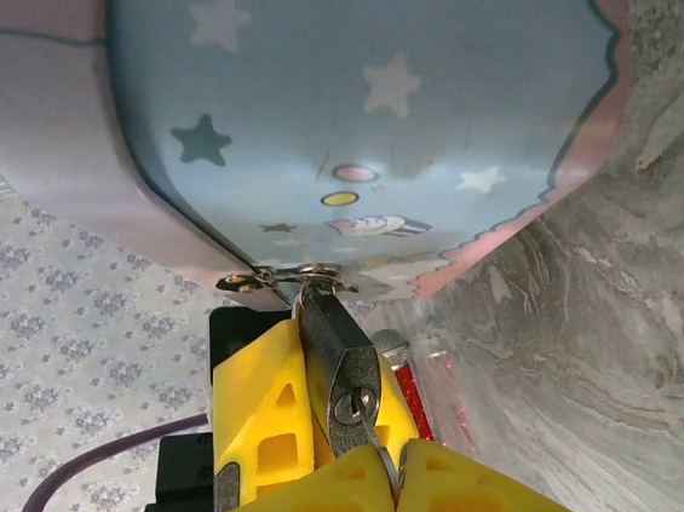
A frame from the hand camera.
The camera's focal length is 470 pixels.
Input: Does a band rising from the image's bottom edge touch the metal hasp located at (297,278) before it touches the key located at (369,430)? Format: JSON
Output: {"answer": "no"}
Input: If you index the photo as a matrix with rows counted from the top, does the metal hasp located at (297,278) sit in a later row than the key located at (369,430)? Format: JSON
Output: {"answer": "no"}
